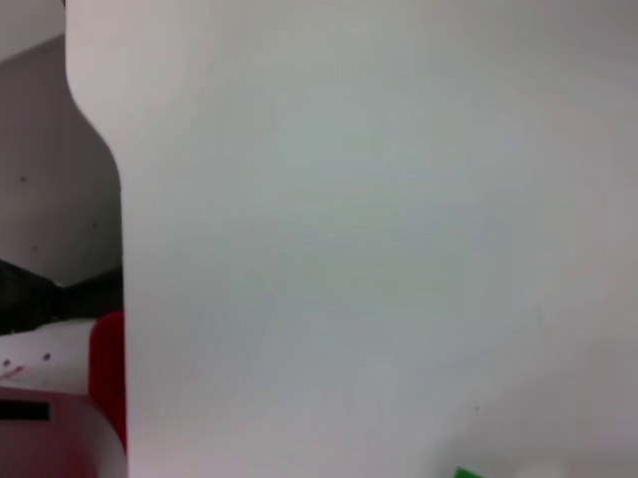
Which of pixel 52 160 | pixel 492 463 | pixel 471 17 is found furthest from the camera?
pixel 52 160

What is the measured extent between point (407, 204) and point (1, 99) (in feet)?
2.30

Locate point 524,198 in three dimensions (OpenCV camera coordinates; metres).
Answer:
(0.073, -0.014, 0.217)

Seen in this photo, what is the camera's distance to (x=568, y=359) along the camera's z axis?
20.0cm

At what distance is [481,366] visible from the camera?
0.670 ft

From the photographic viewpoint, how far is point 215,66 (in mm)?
259

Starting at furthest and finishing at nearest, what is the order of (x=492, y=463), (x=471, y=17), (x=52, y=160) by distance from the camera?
(x=52, y=160) → (x=471, y=17) → (x=492, y=463)

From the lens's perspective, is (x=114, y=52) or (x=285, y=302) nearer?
(x=285, y=302)

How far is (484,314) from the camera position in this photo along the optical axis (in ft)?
0.69

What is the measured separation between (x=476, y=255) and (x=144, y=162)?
0.14 meters

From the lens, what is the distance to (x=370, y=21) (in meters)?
0.25

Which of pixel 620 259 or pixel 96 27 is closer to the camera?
pixel 620 259

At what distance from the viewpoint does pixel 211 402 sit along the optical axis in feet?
0.72

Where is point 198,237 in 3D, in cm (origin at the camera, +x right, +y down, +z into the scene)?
(-4.7, 0.0, 23.8)

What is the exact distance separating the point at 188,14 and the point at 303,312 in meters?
0.14

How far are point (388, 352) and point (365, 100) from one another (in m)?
0.10

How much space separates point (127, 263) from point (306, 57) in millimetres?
110

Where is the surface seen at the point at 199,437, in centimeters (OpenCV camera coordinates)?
(-4.2, 7.0, 21.6)

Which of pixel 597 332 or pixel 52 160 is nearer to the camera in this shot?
pixel 597 332

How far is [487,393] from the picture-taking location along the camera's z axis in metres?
0.20

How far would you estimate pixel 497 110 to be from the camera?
0.23 metres

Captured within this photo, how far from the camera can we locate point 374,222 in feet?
0.74

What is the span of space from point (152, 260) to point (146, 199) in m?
0.03
